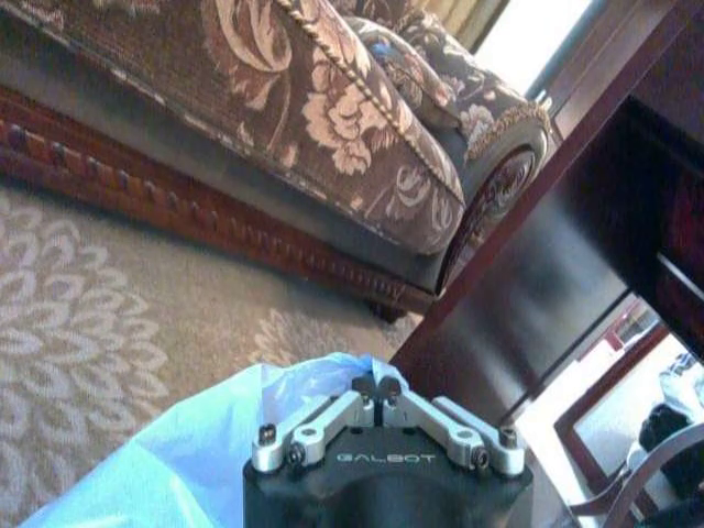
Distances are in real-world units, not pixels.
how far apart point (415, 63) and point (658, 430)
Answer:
59.4 inches.
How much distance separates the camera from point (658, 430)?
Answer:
57.8 inches.
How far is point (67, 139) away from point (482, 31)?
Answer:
106.7 inches.
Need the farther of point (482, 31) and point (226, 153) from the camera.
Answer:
Point (482, 31).
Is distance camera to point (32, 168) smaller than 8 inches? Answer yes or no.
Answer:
No.
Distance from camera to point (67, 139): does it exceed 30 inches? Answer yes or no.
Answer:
No.
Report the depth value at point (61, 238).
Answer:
22.5 inches.
